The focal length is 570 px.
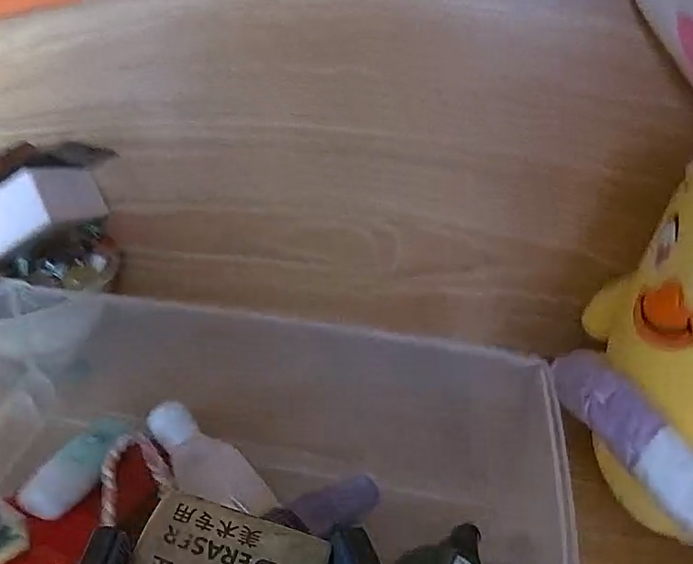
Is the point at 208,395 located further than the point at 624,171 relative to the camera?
No

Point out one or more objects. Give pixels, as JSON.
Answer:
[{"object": "clear plastic bin", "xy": [556, 512]}]

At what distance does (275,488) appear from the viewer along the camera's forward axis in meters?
0.24

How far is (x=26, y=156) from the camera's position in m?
0.28

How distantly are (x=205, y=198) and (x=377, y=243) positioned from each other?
0.10m

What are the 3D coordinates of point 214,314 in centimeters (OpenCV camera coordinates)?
(-5.4, 1.3, 23.0)

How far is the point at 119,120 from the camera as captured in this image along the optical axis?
311 mm

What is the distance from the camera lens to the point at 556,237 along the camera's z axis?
12.31 inches

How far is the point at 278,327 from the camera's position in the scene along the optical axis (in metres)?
0.23

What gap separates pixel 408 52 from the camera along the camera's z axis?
0.28 metres

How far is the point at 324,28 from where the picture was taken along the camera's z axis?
0.28m

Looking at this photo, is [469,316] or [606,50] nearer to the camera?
[606,50]

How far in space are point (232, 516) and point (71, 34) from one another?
0.30m

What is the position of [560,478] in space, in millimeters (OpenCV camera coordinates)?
(71, 58, 165)

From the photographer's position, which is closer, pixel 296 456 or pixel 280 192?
pixel 296 456

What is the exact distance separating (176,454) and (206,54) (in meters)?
0.21

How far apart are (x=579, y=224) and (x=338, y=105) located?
0.482 ft

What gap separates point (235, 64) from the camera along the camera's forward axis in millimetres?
291
